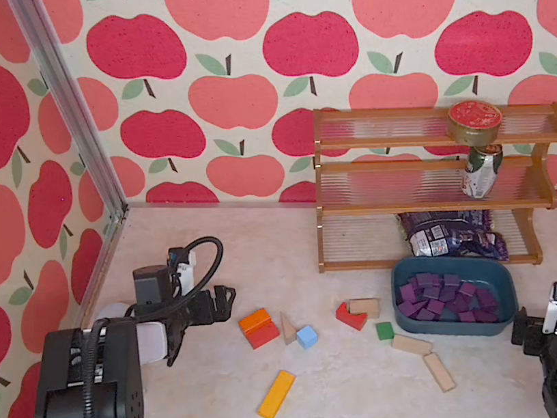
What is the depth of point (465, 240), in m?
1.054
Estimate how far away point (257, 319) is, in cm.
100.1
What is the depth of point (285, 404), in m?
0.911
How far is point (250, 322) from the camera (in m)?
0.999
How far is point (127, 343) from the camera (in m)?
0.539
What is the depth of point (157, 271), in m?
0.803
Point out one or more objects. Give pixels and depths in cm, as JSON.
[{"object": "purple wedge brick", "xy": [407, 295], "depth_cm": 104.0}, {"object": "purple snack bag", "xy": [432, 233], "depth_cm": 108.4}, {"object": "tan short block", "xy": [372, 307], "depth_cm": 102.8}, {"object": "yellow long block", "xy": [274, 397], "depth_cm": 91.6}, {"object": "orange wooden shelf rack", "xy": [392, 183], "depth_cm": 121.8}, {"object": "tan wooden long block", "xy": [439, 371], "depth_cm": 94.8}]
